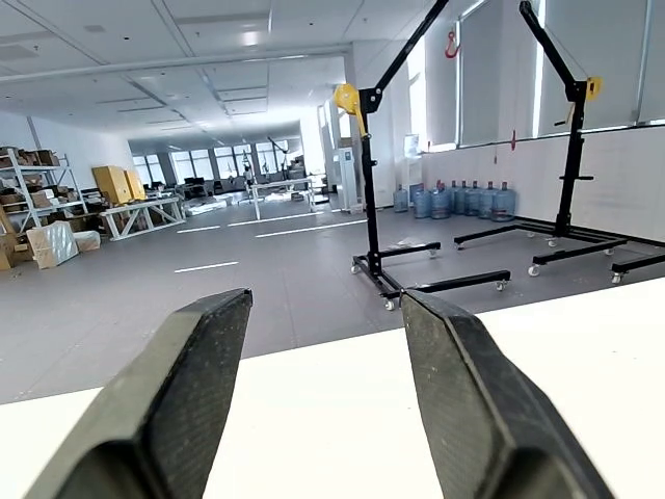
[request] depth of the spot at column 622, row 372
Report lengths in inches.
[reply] 11.1 inches
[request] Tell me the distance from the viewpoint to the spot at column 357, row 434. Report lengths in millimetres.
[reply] 256 millimetres
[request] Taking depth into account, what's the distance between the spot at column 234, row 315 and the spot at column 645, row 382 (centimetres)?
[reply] 35.6 centimetres
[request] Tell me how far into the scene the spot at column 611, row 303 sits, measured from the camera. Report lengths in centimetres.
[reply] 38.2 centimetres
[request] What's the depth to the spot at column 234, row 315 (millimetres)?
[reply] 85 millimetres
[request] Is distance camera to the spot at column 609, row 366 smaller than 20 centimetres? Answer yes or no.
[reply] no
